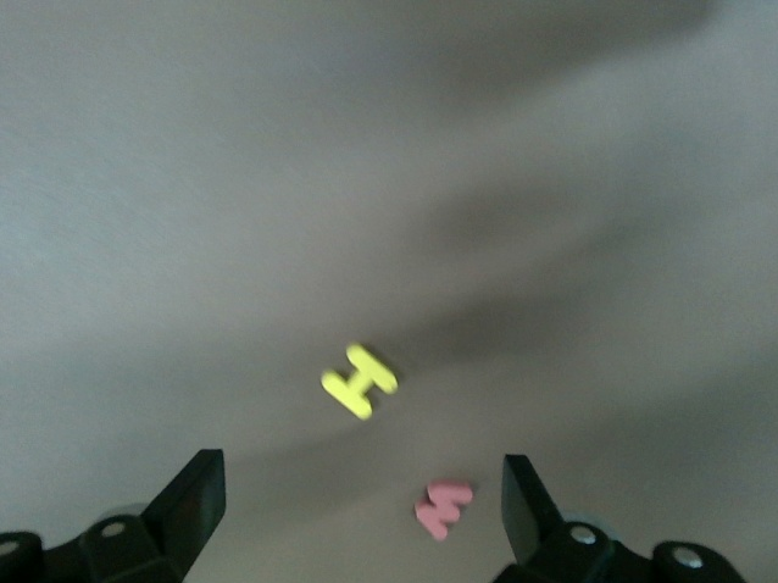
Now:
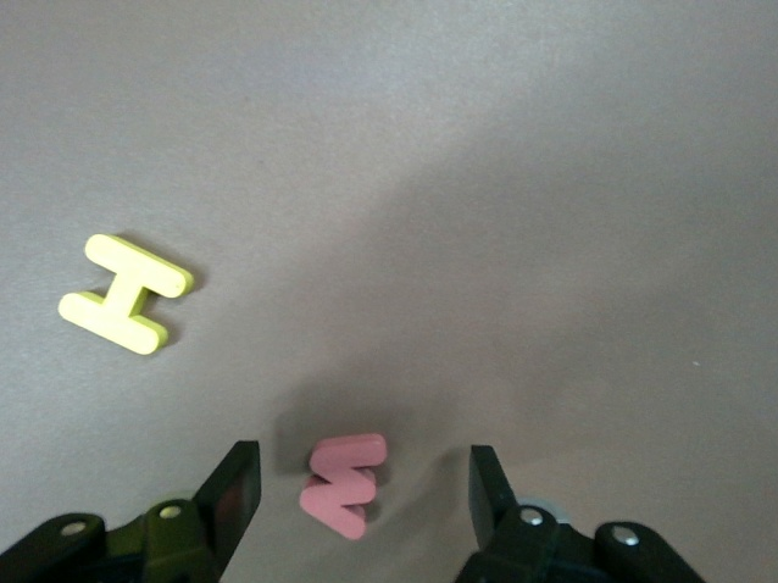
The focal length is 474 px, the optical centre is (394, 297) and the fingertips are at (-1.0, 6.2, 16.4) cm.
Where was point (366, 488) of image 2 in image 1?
[455, 513]
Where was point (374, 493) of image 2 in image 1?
[458, 516]
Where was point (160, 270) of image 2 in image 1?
[386, 375]
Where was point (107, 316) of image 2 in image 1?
[349, 394]
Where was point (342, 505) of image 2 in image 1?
[438, 519]
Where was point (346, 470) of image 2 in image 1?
[448, 501]
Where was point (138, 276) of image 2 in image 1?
[371, 374]
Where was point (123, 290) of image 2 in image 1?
[361, 381]
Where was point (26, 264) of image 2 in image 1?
[311, 357]
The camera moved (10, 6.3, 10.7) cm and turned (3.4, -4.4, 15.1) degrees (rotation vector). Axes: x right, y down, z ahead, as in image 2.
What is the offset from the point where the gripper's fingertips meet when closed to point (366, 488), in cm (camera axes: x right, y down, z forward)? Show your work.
Match in image 1: (455, 513)
Lens distortion: small
Corrected for the turn = (455, 513) rotated by (-3.4, 4.4, -15.1) degrees = (555, 522)
Parallax in x = 555 - 366 = 189 px
Pixels from centre = 555 - 394 = 161 px
Depth = (focal length * move right - pixels from centre * move ahead) / parallax = (474 * 10 - 161 * 10.7) / 189 = (4740 - 1722.7) / 189 = 3017.3 / 189 = 16.0 cm
Right of the camera = (x - centre x) * depth / focal length = (366 - 394) * 16.0 / 474 = -0.9 cm
Down from the camera = (y - centre y) * depth / focal length = (488 - 297) * 16.0 / 474 = 6.4 cm
Offset = (right, down, depth) - fingertips = (-0.9, 6.4, 16.0) - (-1.0, 6.2, 16.4) = (0.1, 0.2, -0.4) cm
Between the fingers? yes
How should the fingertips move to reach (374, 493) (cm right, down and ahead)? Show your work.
Match in image 1: (458, 516)
Lens distortion: small
Corrected for the turn = (458, 516) rotated by (-3.4, 4.4, -15.1) degrees = (559, 525)
Parallax in x = 559 - 374 = 185 px
Pixels from centre = 559 - 394 = 165 px
Depth = (focal length * move right - pixels from centre * move ahead) / parallax = (474 * 10 - 165 * 10.7) / 185 = (4740 - 1765.5) / 185 = 2974.5 / 185 = 16.1 cm
Right of the camera = (x - centre x) * depth / focal length = (374 - 394) * 16.1 / 474 = -0.7 cm
Down from the camera = (y - centre y) * depth / focal length = (493 - 297) * 16.1 / 474 = 6.7 cm
Offset = (right, down, depth) - fingertips = (-0.7, 6.7, 16.1) - (-1.0, 6.2, 16.4) = (0.3, 0.5, -0.3) cm
Between the fingers? yes
